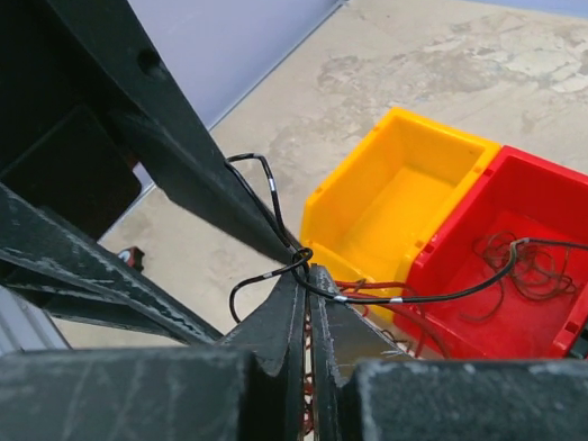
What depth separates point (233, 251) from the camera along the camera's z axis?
517 mm

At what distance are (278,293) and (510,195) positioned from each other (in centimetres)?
36.1

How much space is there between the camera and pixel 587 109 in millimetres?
463

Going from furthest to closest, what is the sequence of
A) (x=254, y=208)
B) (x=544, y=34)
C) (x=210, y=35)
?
(x=210, y=35)
(x=544, y=34)
(x=254, y=208)

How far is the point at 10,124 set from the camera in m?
0.131

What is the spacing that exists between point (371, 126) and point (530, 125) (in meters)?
0.182

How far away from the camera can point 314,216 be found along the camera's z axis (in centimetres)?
42.4

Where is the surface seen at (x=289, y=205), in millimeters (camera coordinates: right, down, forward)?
(-5, -18, 528)

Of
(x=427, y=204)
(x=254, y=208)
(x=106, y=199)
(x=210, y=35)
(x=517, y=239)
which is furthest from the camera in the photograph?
(x=210, y=35)

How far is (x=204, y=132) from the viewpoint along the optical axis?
0.460ft

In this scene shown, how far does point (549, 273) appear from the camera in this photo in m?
0.377

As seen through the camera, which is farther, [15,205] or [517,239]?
[517,239]

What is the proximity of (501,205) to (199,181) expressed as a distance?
13.98 inches

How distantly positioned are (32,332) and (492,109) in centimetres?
61.4

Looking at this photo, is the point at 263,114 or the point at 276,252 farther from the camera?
the point at 263,114

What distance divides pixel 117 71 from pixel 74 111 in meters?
0.031

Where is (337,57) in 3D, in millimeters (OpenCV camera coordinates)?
(66, -244, 660)

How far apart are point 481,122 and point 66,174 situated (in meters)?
0.468

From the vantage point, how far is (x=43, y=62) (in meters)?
0.132

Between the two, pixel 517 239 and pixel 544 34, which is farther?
pixel 544 34

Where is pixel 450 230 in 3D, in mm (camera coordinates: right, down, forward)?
(126, 8, 350)

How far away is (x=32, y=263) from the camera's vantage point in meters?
0.117

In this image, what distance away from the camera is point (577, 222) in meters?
0.369
